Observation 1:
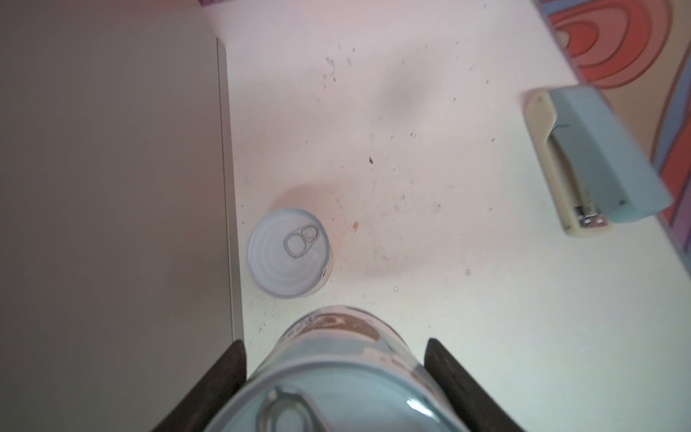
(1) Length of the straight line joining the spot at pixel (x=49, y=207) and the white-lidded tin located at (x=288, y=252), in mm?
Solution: I get 142 millimetres.
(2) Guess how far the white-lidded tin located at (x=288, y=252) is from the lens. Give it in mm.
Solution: It's roughly 213 millimetres from the lens.
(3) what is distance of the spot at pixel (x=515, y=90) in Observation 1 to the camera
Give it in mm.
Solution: 311 millimetres from the camera.
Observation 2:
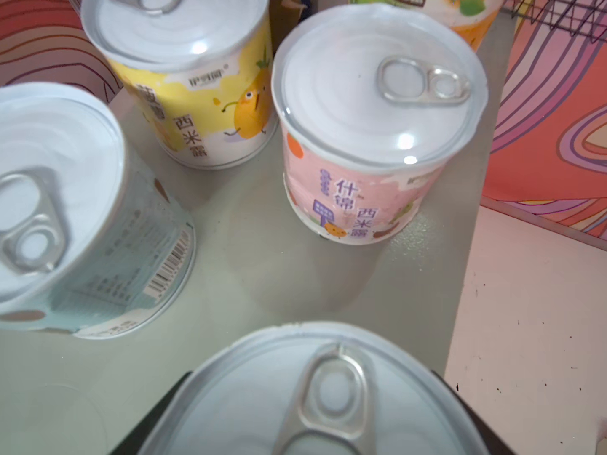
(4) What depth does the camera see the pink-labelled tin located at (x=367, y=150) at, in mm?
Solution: Looks like 92 millimetres.
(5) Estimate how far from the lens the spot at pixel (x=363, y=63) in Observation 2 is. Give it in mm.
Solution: About 105 millimetres from the camera.
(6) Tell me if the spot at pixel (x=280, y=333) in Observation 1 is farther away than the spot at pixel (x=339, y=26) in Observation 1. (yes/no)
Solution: No.
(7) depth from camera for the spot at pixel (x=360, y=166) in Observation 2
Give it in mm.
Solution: I'd say 88 millimetres.
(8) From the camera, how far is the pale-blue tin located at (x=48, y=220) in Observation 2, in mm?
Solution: Maybe 82 millimetres.
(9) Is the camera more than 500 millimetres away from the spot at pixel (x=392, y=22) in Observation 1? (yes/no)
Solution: No.
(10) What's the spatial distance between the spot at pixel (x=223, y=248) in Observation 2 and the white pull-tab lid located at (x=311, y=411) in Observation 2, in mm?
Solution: approx 91 millimetres
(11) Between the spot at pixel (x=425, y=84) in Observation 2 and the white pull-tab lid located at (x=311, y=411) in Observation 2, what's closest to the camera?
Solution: That's the white pull-tab lid located at (x=311, y=411) in Observation 2.
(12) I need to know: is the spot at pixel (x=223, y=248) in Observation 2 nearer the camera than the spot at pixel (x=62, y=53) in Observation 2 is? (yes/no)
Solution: Yes.
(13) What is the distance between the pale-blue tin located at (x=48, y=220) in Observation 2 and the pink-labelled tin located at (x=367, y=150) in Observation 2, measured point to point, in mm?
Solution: Just about 97 millimetres.
